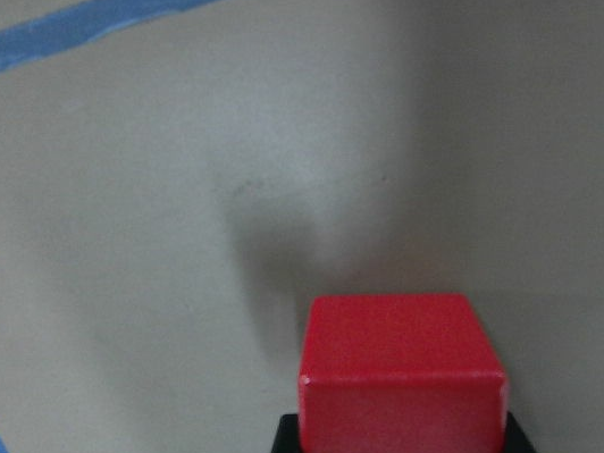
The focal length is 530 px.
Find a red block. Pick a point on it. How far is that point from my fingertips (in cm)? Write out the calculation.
Where the fingertips would meet: pixel (394, 441), depth ≈ 16.0 cm
Red block: pixel (402, 380), depth ≈ 12.0 cm
Ahead = object depth - fingertip depth = 12.0 - 16.0 = -4.0 cm
Right of the fingertips ≈ -0.1 cm
Down from the fingertips ≈ -2.8 cm
Total distance = √(ahead² + right² + down²) = √((-4.0)² + (-0.1)² + (-2.8)²) = 4.9 cm
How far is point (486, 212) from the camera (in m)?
0.16
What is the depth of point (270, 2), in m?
0.14
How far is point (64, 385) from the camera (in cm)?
18.3
